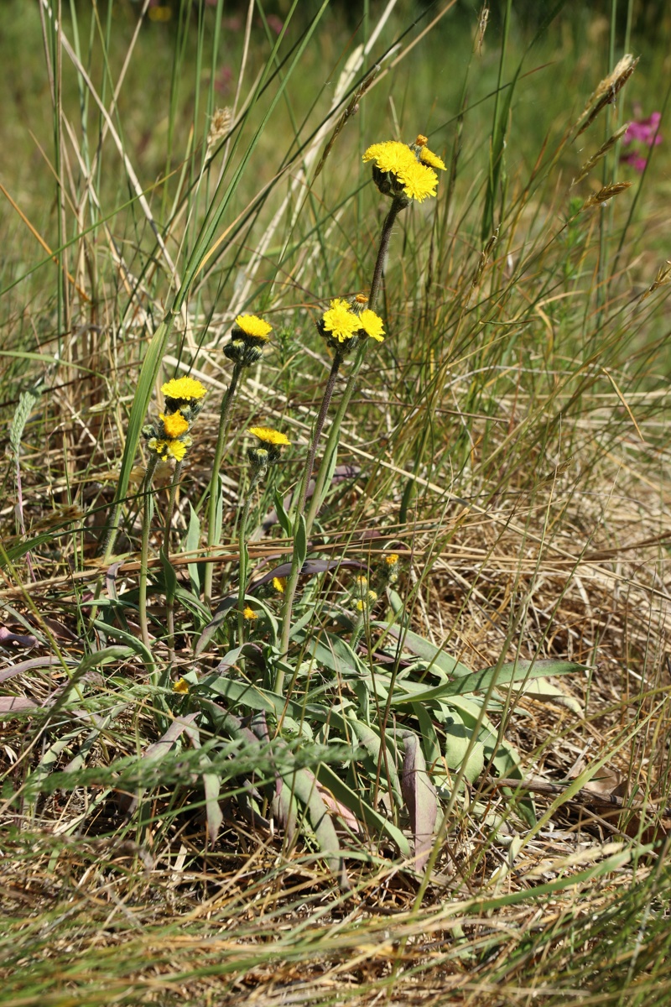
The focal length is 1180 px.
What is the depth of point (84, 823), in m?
0.539
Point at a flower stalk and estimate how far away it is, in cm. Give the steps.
Position in the image: (399, 187)
Opposite edges: (275, 686), (419, 135)
Span in the image = sqrt((419 - 275)^2 + (686 - 135)^2) = 570 px
Physical span: about 24.9 cm
Depth = focal length * physical span / span in the image = 1180 * 24.9 / 570 = 51.5 cm
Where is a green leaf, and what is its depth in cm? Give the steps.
Position in the image: (482, 680)
Opposite edges: (392, 699), (580, 665)
Span in the image = sqrt((580 - 392)^2 + (699 - 665)^2) = 191 px
Physical span: about 9.5 cm
Depth = focal length * physical span / span in the image = 1180 * 9.5 / 191 = 58.7 cm
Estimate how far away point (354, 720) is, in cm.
56.9
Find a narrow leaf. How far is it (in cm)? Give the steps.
Position in the image: (418, 799)
Opposite edges: (410, 731), (423, 869)
Span in the image = sqrt((423 - 410)^2 + (869 - 731)^2) = 139 px
Physical span: about 6.4 cm
Depth = focal length * physical span / span in the image = 1180 * 6.4 / 139 = 54.3 cm
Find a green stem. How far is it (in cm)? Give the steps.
Position in the image: (331, 441)
Opposite edges: (275, 691), (395, 200)
Span in the image = sqrt((395 - 275)^2 + (691 - 200)^2) = 505 px
Physical span: about 23.6 cm
Depth = focal length * physical span / span in the image = 1180 * 23.6 / 505 = 55.1 cm
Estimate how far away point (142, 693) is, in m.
0.563
